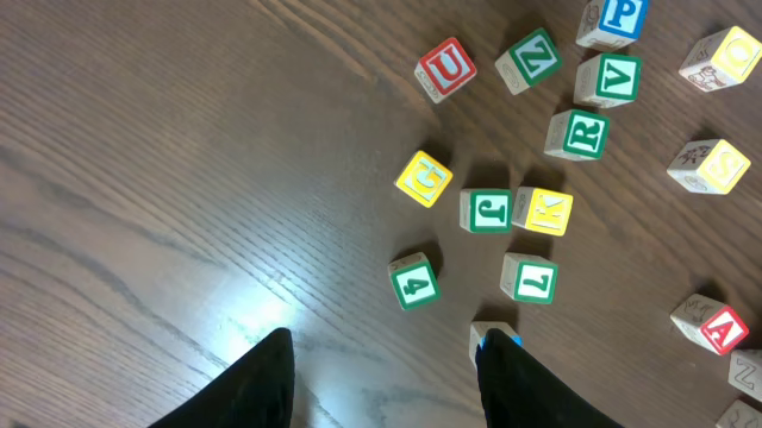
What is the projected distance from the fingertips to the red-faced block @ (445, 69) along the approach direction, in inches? 8.2 inches
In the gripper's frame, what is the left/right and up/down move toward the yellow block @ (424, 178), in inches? right by 1.1 inches, then down by 0.9 inches
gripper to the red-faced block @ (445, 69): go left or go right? right
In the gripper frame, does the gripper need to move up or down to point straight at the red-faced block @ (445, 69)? up
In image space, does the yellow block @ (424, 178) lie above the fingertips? yes
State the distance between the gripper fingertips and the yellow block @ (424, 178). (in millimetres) 185 millimetres
